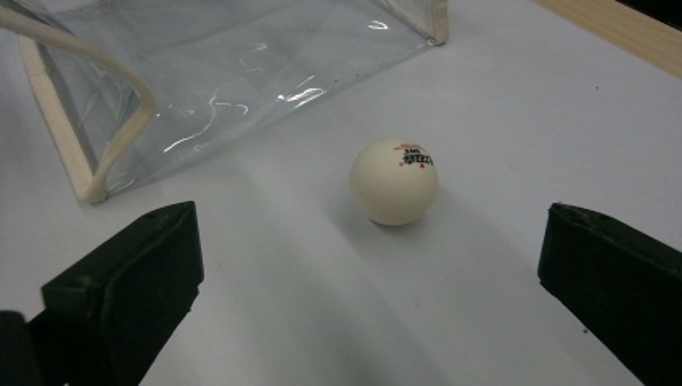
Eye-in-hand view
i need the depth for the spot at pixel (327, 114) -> 21.1 cm
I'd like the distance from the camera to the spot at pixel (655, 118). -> 20.5 cm
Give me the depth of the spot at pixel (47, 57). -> 23.9 cm
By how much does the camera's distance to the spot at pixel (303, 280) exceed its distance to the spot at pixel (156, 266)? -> 8.7 cm
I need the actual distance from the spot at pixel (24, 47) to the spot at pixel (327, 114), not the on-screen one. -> 21.9 cm
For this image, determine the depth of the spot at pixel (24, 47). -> 24.1 cm
